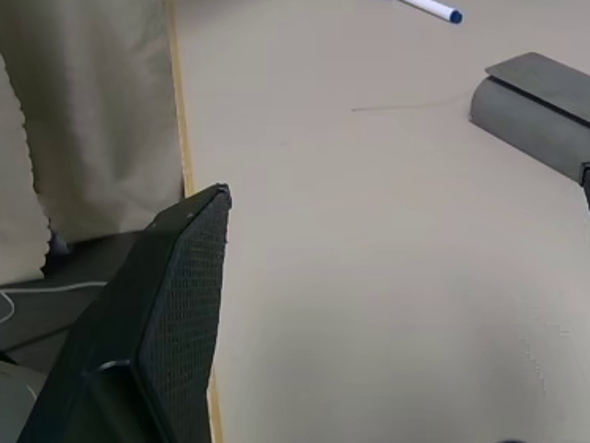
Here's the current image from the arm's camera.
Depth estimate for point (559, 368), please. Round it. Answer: 23 centimeters
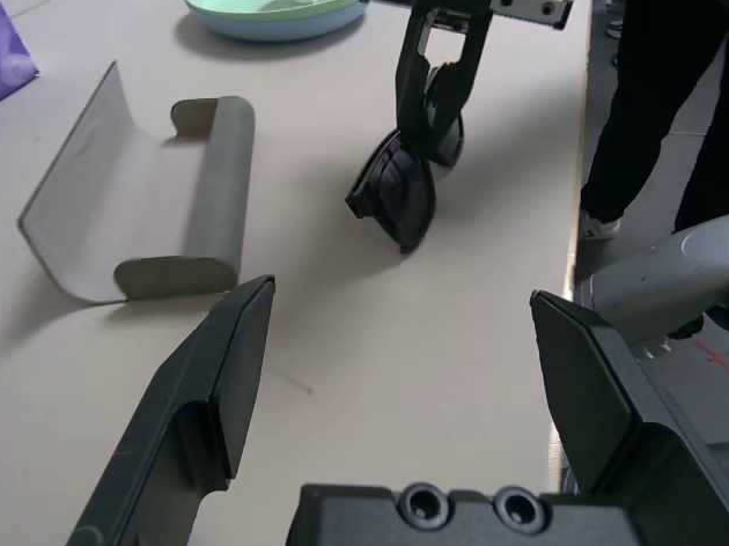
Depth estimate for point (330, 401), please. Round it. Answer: 20 centimeters
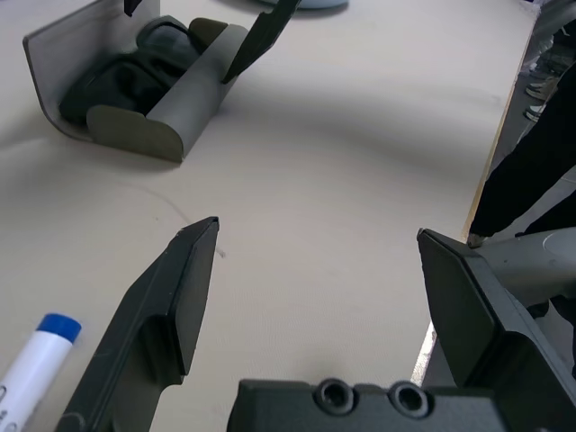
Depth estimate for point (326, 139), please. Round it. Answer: 26 centimeters
